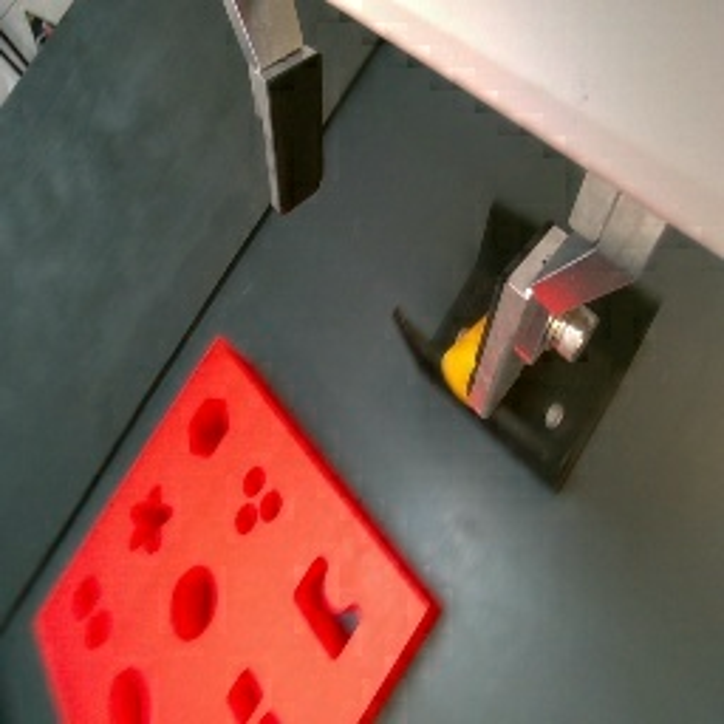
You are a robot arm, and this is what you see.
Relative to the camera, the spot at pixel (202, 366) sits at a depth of 36 centimeters.
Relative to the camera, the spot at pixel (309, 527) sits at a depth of 29 centimeters.
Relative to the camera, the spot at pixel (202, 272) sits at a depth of 44 centimeters.
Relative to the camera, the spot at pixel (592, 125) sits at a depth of 6 centimeters.
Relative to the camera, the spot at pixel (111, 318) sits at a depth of 42 centimeters.
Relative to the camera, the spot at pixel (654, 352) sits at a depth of 29 centimeters.
